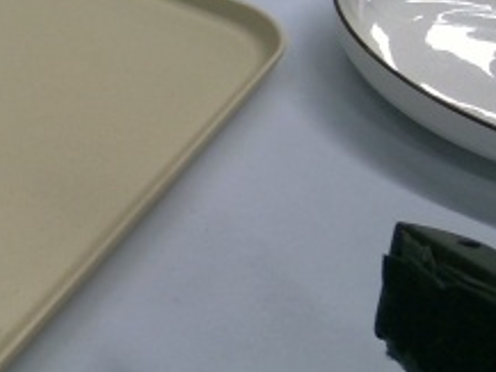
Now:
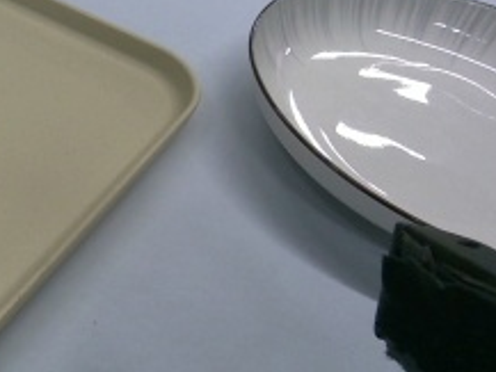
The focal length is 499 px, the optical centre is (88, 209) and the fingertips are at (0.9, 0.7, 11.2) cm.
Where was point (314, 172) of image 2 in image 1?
[405, 103]
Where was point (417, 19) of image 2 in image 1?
out of view
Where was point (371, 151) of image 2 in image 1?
[461, 87]
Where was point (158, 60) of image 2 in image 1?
[243, 16]
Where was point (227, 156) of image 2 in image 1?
[315, 95]
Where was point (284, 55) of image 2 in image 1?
[366, 3]
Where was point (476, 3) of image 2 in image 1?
out of view
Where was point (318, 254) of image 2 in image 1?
[415, 179]
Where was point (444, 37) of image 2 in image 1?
out of view
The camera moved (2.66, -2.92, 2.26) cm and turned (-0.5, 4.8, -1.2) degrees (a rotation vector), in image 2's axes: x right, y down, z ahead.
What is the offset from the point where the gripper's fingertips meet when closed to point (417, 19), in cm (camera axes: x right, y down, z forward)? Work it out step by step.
Match in image 1: out of view, so can't triangulate
Estimated depth ~ 26.2 cm
Right of the camera ~ 17.5 cm
Down from the camera ~ -10.1 cm
Offset = (right, down, depth) - fingertips = (17.5, -10.1, 26.2) - (0.9, 0.7, 11.2) = (16.6, -10.8, 15.0) cm
If I closed now, would that point be between the fingertips? no
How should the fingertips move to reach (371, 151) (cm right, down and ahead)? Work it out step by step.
Match in image 1: (461, 87)
Lens distortion: small
Without the rotation = (461, 87) rotated by (0.5, -4.8, 1.2) degrees = (403, 96)
Parallax in y = 96 - 151 = -55 px
Pixels from centre = 96 - 209 = -113 px
Depth = (focal length * move down - pixels from centre * move ahead) / parallax = (499 * (-2.92) - (-113) * 2.26) / (-55) = (-1457.08 - (-255.38)) / (-55) = -1201.7 / (-55) = 21.8 cm
Right of the camera = (x - centre x) * depth / focal length = (371 - 88) * 21.8 / 499 = 12.4 cm
Down from the camera = (y - centre y) * depth / focal length = (151 - 209) * 21.8 / 499 = -2.5 cm
Offset = (right, down, depth) - fingertips = (12.4, -2.5, 21.8) - (0.9, 0.7, 11.2) = (11.5, -3.2, 10.6) cm
If I closed now, would that point be between the fingertips? no
